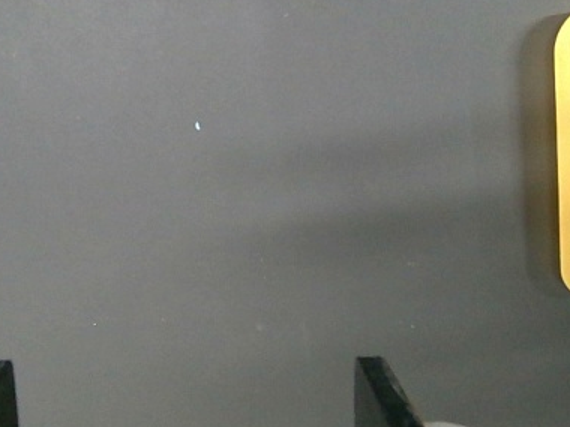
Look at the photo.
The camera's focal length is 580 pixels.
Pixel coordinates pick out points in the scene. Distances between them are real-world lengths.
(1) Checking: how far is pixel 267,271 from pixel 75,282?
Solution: 18.4 centimetres
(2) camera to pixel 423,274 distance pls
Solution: 57.1 centimetres
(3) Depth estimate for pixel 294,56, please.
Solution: 50.1 centimetres
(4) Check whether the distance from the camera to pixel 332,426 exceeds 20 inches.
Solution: Yes
